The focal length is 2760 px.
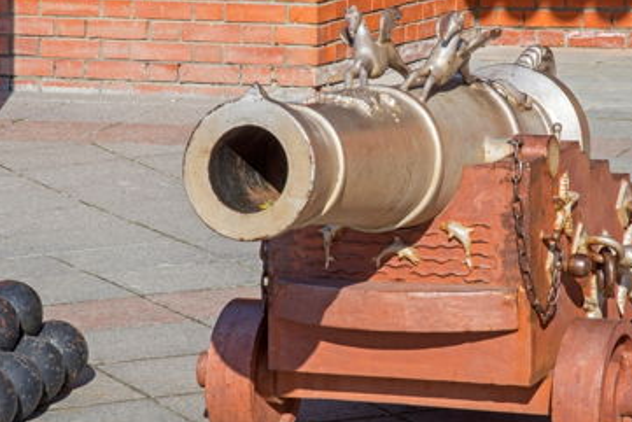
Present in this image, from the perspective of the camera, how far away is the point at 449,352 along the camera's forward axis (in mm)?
8154

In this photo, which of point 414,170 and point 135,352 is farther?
point 135,352

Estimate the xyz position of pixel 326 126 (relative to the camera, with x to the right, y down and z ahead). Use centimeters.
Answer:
(3, -22, 737)

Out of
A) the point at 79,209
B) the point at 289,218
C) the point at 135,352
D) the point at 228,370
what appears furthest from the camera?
the point at 79,209

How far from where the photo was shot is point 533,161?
8150mm

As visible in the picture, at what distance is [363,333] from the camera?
27.1 feet

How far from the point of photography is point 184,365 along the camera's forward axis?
976 cm

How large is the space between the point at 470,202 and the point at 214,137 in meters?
1.10

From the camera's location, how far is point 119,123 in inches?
627

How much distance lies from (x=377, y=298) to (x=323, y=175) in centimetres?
100

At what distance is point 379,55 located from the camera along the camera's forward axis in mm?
8486

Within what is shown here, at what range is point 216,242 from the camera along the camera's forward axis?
12.3 m

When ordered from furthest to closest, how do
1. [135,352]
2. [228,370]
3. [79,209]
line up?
[79,209] → [135,352] → [228,370]

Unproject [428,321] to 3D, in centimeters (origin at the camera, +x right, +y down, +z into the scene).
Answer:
(33, 32, 806)

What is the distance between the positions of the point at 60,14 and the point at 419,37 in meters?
2.57

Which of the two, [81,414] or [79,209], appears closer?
[81,414]

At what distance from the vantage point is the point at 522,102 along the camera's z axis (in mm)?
8928

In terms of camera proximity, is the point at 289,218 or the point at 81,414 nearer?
the point at 289,218

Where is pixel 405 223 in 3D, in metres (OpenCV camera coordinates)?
(0.26, 0.04, 8.00)

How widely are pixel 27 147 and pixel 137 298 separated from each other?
4.21 m

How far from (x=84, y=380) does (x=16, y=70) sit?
26.7ft

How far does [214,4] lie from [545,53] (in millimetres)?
7472

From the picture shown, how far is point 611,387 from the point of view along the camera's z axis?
810cm
